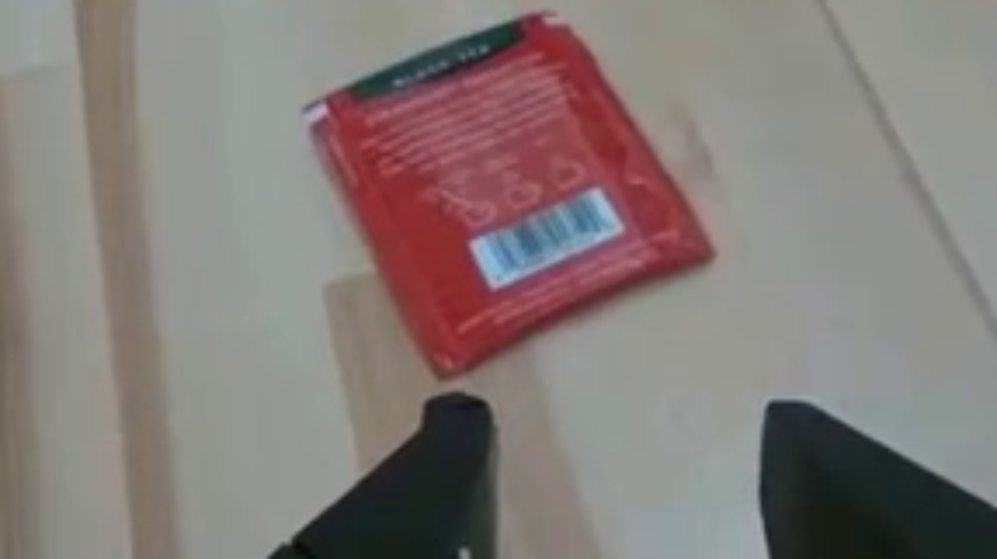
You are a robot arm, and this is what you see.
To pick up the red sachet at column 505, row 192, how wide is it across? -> Close to 65 mm.
